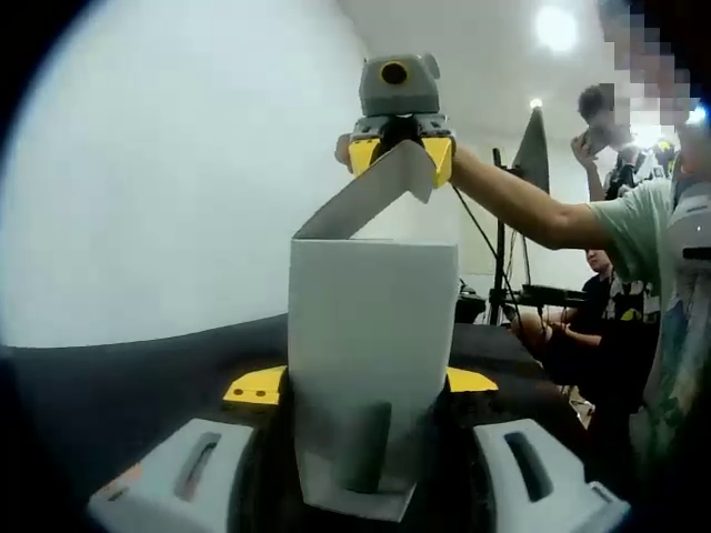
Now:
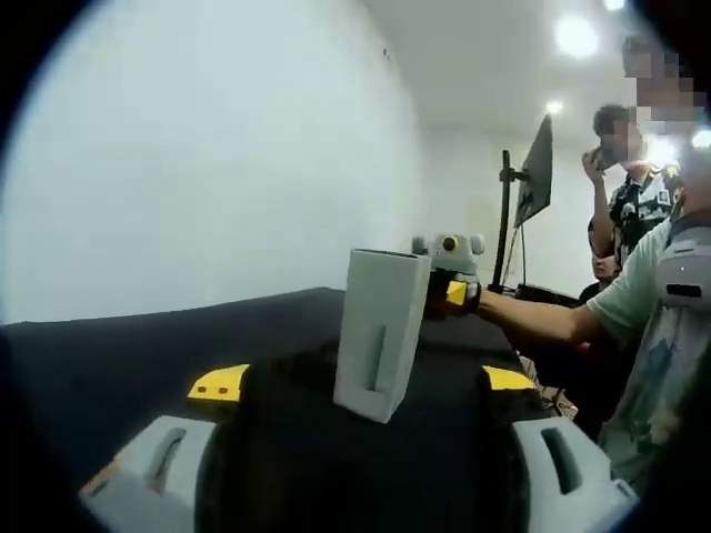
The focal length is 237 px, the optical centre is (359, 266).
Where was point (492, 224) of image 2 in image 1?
[486, 228]
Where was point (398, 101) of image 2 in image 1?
hidden
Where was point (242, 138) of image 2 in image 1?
[217, 149]
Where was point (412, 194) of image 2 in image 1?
[403, 205]
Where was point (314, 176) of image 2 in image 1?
[298, 188]
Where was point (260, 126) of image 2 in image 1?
[236, 136]
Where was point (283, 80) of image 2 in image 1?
[260, 89]
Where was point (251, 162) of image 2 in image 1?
[228, 175]
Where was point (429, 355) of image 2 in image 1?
hidden
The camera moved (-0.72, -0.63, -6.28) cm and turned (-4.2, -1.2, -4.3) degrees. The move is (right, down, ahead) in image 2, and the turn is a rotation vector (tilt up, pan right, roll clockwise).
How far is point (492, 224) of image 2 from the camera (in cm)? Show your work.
In image 1: (486, 228)
Lens distortion: too large to triangulate
Depth by eye ≈ 215.5 cm
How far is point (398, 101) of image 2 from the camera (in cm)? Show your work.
In image 1: hidden, so can't triangulate
Depth by eye ≈ 142.1 cm
